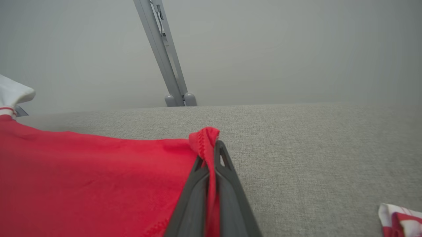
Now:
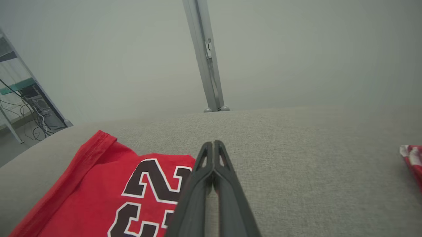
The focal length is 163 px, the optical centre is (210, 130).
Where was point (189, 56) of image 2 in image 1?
[137, 30]
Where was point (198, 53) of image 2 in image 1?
[147, 27]
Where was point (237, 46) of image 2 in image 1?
[194, 18]
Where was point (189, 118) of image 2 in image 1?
[113, 119]
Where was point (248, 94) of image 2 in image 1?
[213, 80]
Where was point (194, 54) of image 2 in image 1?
[143, 28]
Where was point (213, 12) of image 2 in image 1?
out of view
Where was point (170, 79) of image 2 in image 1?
[120, 60]
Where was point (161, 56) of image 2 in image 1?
[103, 30]
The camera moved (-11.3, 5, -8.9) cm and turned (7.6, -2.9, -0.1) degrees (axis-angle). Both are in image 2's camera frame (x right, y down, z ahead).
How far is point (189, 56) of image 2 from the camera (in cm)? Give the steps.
In image 1: (137, 30)
Lens distortion: small
Without the rotation = (137, 30) rotated by (-7.6, 2.9, 0.1) degrees = (151, 59)
Shift in x = 151 - 189 = -38 px
Pixels from centre = 151 - 210 = -59 px
Depth = (focal length × move right - pixels from centre × move ahead) / shift = (163 × (-11.3) - (-59) × (-8.9)) / (-38) = (-1841.9 - 525.1) / (-38) = -2367 / (-38) = 62.3 cm
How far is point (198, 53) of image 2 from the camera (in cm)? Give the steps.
In image 1: (147, 27)
Lens distortion: small
Without the rotation = (147, 27) rotated by (-7.6, 2.9, 0.1) degrees = (160, 56)
Shift in x = 160 - 198 = -38 px
Pixels from centre = 160 - 210 = -50 px
Depth = (focal length × move right - pixels from centre × move ahead) / shift = (163 × (-11.3) - (-50) × (-8.9)) / (-38) = (-1841.9 - 445) / (-38) = -2286.9 / (-38) = 60.2 cm
